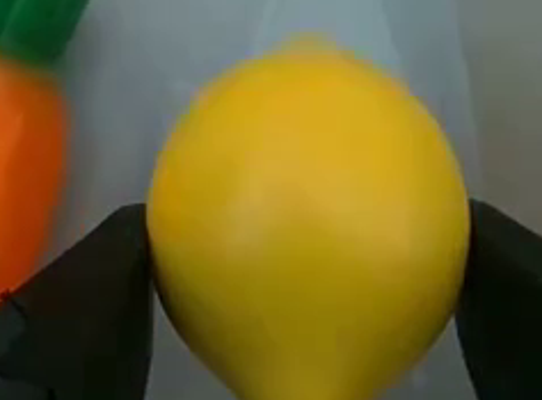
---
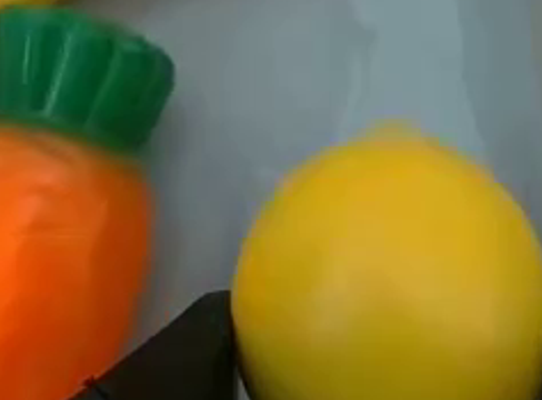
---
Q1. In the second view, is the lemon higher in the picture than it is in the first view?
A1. no

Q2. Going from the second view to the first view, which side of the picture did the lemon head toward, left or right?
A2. left

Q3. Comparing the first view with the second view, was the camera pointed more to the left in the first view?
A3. no

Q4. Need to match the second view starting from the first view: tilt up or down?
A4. up

